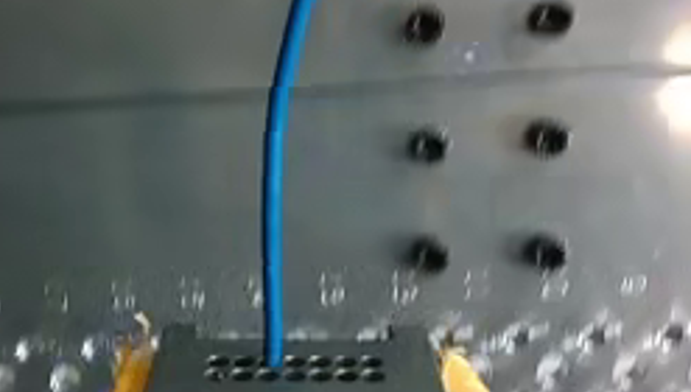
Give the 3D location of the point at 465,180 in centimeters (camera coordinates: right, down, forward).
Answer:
(3.2, -0.4, 22.7)

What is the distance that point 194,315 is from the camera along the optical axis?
0.772 ft

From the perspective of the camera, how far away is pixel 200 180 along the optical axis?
9.01 inches

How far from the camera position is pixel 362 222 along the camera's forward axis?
0.229m

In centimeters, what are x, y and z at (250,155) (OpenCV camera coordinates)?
(-2.6, -1.1, 22.7)

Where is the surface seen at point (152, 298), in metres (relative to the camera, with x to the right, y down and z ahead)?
(-0.055, 0.029, 0.235)

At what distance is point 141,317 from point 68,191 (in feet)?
0.134

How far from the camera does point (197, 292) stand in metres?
0.234

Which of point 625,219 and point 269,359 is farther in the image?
point 625,219

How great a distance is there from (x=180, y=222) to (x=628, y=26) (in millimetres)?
125

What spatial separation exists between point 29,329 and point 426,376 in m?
0.158

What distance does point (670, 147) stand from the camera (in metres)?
0.224

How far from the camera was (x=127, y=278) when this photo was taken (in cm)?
23.4

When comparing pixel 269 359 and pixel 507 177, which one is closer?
pixel 269 359

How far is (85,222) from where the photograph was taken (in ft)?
0.760

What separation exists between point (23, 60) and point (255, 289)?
88 millimetres

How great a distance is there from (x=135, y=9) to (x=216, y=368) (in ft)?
0.431

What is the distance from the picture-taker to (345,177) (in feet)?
0.747

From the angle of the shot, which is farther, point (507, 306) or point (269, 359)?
point (507, 306)

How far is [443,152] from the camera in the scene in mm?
225

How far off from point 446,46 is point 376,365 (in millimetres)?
119
